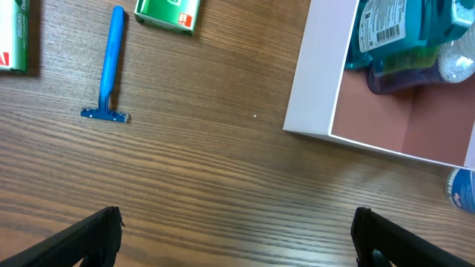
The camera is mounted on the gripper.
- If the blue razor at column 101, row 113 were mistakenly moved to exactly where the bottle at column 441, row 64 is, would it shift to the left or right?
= right
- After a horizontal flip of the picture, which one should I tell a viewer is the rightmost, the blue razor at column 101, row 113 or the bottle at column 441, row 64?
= the blue razor
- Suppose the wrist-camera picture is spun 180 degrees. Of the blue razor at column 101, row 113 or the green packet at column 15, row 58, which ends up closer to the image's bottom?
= the green packet
